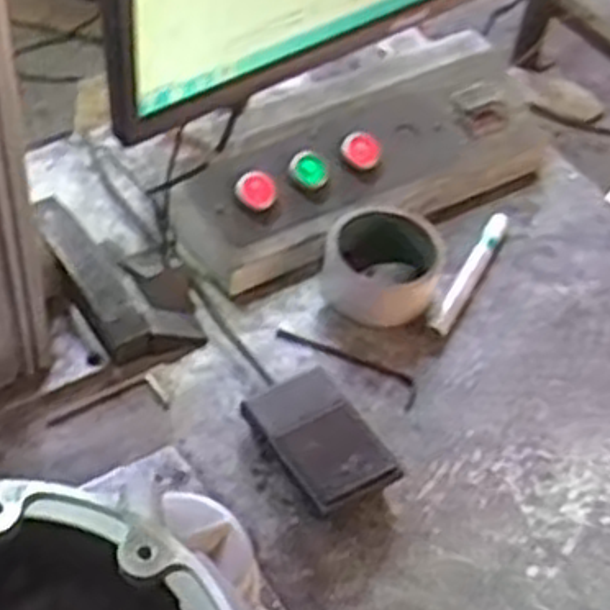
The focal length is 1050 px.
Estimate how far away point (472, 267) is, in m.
0.824
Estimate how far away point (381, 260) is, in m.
0.779
